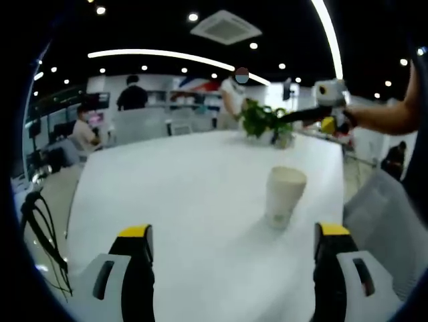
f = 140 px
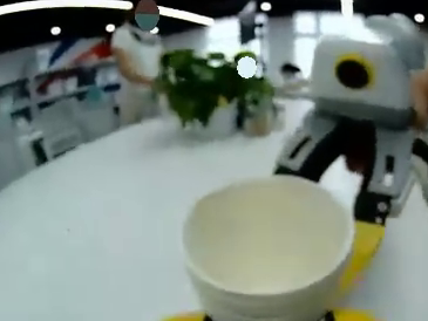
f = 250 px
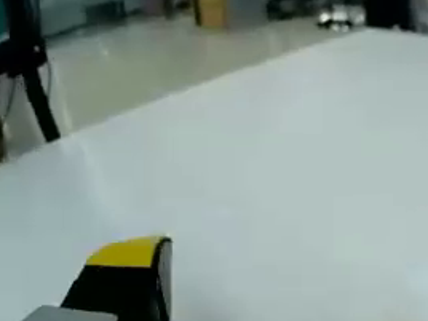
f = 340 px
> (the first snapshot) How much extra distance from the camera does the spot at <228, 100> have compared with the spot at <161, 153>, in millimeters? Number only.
946
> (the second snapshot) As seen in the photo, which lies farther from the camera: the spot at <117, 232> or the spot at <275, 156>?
spot at <275, 156>
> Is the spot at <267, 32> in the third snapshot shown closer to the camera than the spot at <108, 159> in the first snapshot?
no
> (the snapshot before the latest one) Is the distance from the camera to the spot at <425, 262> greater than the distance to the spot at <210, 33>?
no
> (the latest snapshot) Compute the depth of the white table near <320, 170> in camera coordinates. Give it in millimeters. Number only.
309
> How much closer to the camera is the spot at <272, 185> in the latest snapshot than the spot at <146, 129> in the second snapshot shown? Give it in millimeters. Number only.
807
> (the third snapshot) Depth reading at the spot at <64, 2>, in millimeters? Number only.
5281
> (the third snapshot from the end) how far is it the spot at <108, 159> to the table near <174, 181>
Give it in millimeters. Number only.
496
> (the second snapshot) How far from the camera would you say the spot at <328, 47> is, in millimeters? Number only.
145
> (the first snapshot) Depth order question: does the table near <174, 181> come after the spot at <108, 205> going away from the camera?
yes
